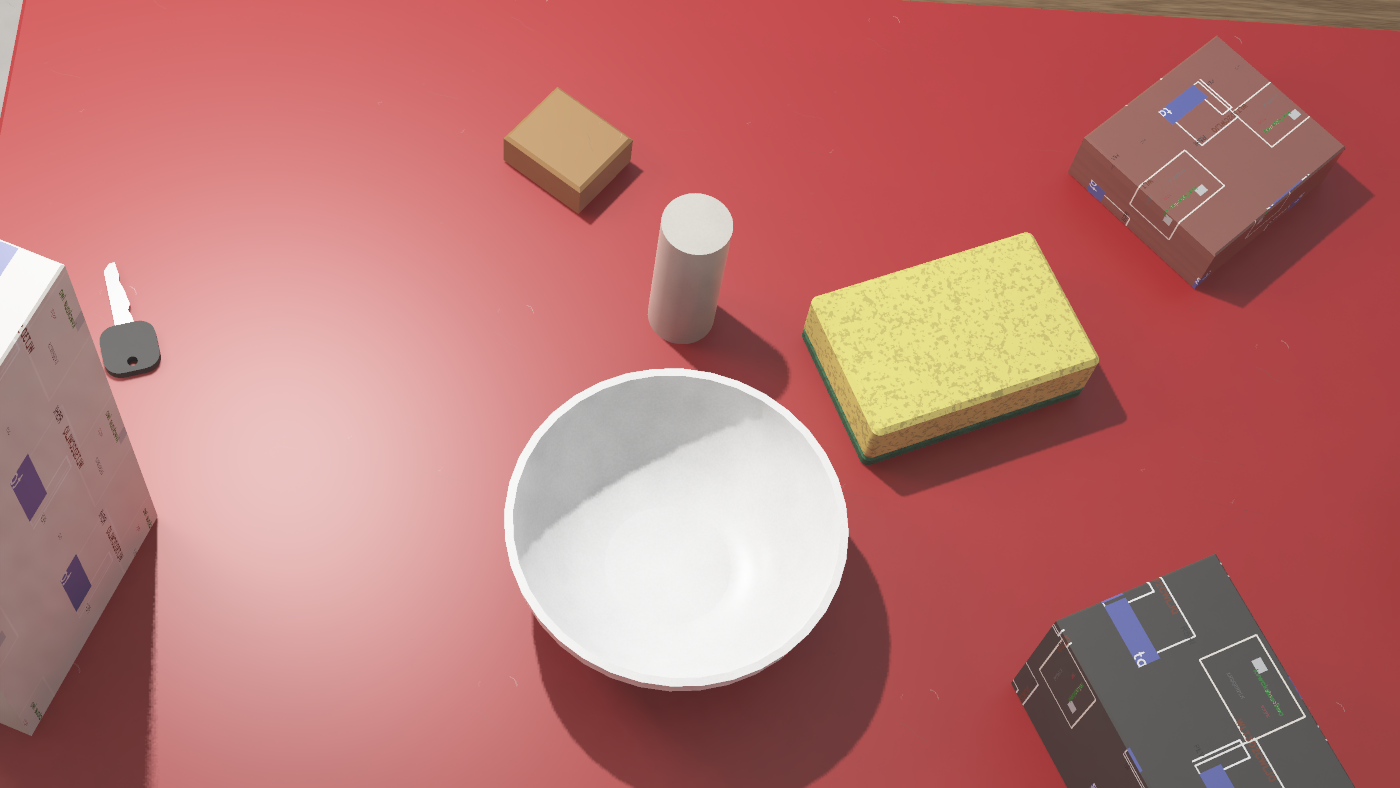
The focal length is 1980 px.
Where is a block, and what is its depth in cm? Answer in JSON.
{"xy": [567, 150], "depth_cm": 80.0}
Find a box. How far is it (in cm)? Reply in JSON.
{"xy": [1205, 160], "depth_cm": 81.7}
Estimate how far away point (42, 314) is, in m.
0.567
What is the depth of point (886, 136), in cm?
84.0
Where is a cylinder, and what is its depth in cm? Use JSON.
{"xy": [689, 267], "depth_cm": 73.2}
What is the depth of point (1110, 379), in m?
0.797
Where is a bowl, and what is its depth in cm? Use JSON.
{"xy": [675, 529], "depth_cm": 74.4}
